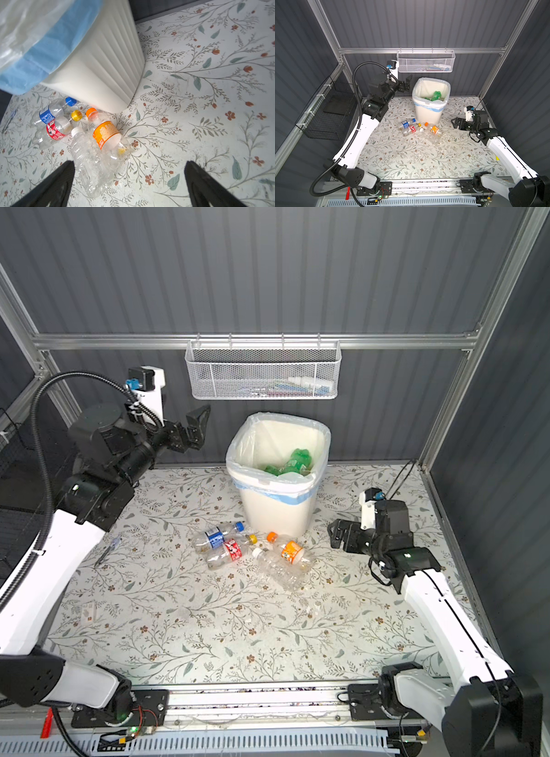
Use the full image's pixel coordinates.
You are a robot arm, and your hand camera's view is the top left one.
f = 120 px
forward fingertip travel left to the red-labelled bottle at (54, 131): 20cm
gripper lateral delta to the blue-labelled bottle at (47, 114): 26cm to the left
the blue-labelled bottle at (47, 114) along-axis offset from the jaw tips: 25cm
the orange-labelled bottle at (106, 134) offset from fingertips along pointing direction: 14cm
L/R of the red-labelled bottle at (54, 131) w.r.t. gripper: left
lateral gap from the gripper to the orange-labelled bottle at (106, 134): 5cm to the left
